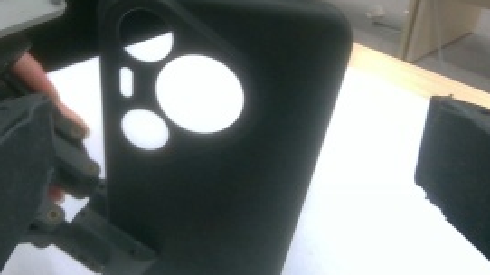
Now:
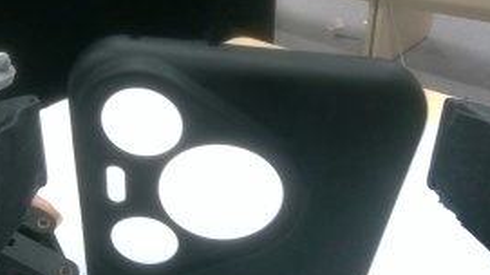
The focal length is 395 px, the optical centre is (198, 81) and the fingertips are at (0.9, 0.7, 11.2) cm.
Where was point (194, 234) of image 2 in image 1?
[180, 127]
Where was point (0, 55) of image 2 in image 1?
out of view
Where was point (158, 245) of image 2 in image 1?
[155, 134]
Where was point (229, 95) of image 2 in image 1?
[208, 19]
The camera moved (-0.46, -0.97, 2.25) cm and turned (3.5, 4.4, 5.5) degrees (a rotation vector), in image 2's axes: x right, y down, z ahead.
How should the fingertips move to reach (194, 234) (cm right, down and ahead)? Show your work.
In image 1: (180, 127)
Lens distortion: small
Corrected for the turn = (180, 127) rotated by (-3.5, -4.4, -5.5) degrees = (155, 155)
Disparity in y = 155 - 234 = -79 px
Pixels from centre = 155 - 81 = 74 px
Depth = (focal length × move down - pixels from centre × move ahead) / disparity = (395 × (-0.97) - 74 × 2.25) / (-79) = (-383.15 - 166.5) / (-79) = -549.65 / (-79) = 7.0 cm
Right of the camera = (x - centre x) × depth / focal length = (194 - 198) × 7.0 / 395 = -0.1 cm
Down from the camera = (y - centre y) × depth / focal length = (234 - 81) × 7.0 / 395 = 2.7 cm
Offset = (right, down, depth) - fingertips = (-0.1, 2.7, 7.0) - (0.9, 0.7, 11.2) = (-1.0, 2.0, -4.2) cm
Between the fingers? maybe
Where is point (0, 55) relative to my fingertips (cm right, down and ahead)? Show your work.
In image 1: out of view, so can't triangulate
Depth by eye ≈ 11.3 cm
Right of the camera = (x - centre x) × depth / focal length = (0 - 198) × 11.3 / 395 = -5.7 cm
Down from the camera = (y - centre y) × depth / focal length = (55 - 81) × 11.3 / 395 = -0.7 cm
Offset = (right, down, depth) - fingertips = (-5.7, -0.7, 11.3) - (0.9, 0.7, 11.2) = (-6.6, -1.4, 0.1) cm
Between the fingers? no
